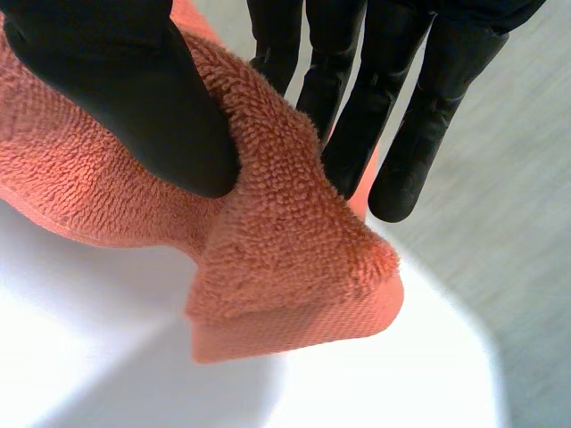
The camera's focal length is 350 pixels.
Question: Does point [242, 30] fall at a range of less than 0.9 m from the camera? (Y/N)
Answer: Y

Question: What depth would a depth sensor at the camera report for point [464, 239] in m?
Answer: Around 0.570 m

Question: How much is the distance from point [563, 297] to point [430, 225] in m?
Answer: Around 0.217 m

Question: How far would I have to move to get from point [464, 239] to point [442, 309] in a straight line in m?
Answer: Around 0.125 m

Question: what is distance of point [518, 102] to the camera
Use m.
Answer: Around 0.491 m

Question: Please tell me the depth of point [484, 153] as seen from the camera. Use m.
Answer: Around 0.525 m

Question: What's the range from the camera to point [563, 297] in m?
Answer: Around 0.528 m

